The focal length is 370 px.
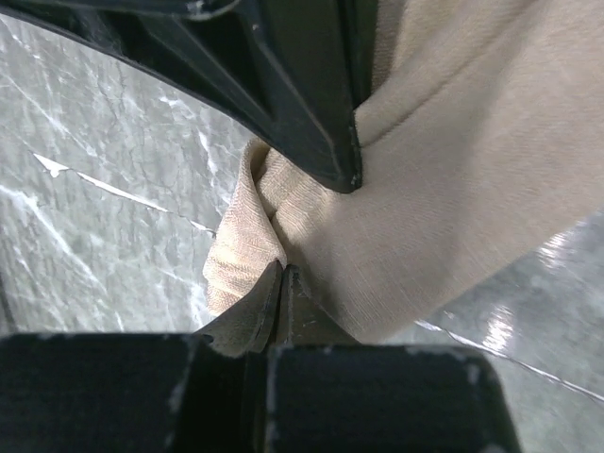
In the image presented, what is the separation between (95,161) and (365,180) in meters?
0.149

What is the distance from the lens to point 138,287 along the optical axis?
21.4 cm

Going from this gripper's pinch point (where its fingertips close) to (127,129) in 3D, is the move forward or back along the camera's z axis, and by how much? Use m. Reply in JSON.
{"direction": "forward", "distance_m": 0.027}

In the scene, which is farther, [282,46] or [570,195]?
[570,195]

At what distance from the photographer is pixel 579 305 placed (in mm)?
120

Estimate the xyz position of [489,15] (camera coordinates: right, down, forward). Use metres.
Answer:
(0.049, -0.055, 0.095)

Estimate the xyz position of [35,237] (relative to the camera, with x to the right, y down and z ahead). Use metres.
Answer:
(-0.176, 0.006, 0.243)

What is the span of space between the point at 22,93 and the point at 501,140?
236 mm

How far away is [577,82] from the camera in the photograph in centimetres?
9.3

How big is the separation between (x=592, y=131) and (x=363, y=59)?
0.063m

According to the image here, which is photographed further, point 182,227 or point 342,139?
point 182,227

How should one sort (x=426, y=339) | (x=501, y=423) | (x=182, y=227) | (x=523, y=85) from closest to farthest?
1. (x=501, y=423)
2. (x=523, y=85)
3. (x=426, y=339)
4. (x=182, y=227)

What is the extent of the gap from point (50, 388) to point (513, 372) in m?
0.151

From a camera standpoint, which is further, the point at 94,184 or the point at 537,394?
the point at 94,184

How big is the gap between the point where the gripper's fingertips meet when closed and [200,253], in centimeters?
5.6

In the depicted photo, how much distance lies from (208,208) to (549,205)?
13.2 cm

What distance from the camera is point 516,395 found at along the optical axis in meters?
0.139

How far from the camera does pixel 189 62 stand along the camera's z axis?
103 mm

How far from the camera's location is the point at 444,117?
0.352 feet

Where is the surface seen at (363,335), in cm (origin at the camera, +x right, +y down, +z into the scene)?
(2.4, 4.0, 13.8)

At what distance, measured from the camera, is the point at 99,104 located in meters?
0.179

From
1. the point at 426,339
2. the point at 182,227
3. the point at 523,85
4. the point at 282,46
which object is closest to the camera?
the point at 282,46

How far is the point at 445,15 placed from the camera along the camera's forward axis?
0.338ft

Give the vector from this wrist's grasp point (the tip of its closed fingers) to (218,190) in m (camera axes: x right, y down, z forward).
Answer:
(-0.031, -0.035, 0.016)

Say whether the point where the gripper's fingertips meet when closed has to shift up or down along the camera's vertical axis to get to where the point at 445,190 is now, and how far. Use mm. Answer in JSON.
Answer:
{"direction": "up", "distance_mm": 30}

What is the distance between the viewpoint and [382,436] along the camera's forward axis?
0.094 ft

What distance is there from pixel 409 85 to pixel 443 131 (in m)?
0.017
